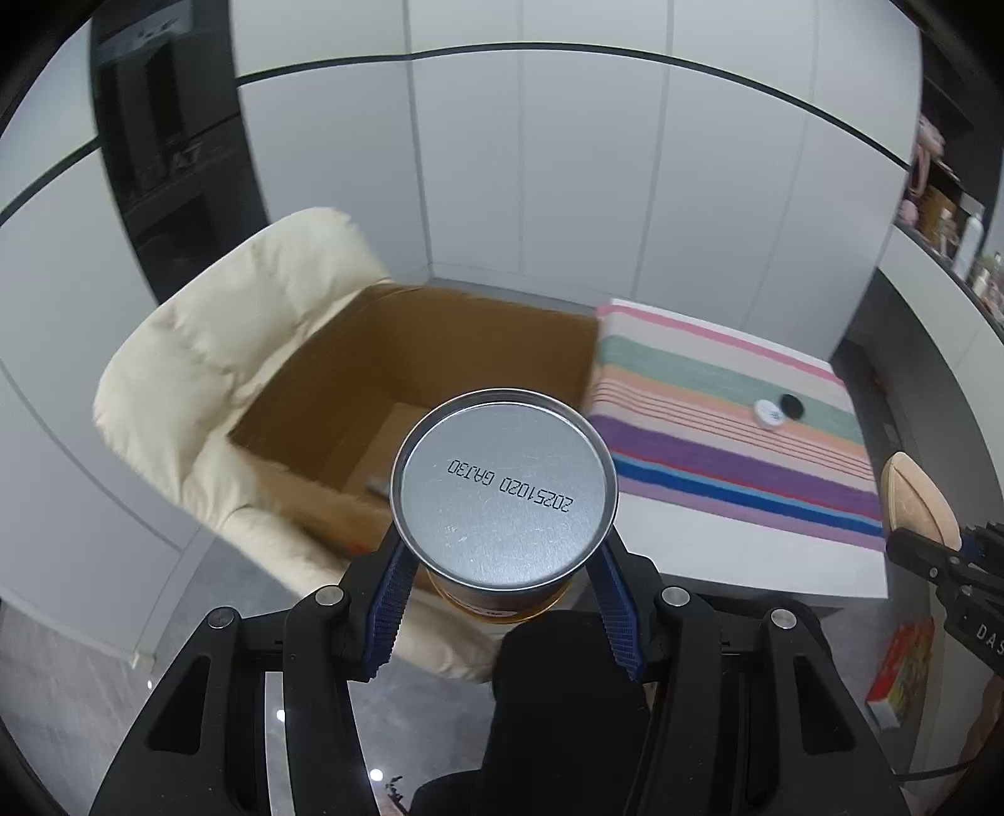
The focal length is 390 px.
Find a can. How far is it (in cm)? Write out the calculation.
Location: (503, 486)
Endpoints: (412, 430), (585, 561)
Size in pixels = √((585 − 412)² + (561 − 430)²) = 217 px
Actual size ≈ 5.4 cm
Distance from the camera = focal length × actual size / size in pixels = 390 × 5.4 / 217 = 9.7 cm
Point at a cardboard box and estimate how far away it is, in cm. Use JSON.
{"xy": [325, 429], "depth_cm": 45.8}
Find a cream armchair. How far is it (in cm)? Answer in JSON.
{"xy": [179, 383], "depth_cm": 35.1}
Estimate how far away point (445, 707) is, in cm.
64.6
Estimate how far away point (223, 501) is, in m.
0.37
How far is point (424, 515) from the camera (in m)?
0.09
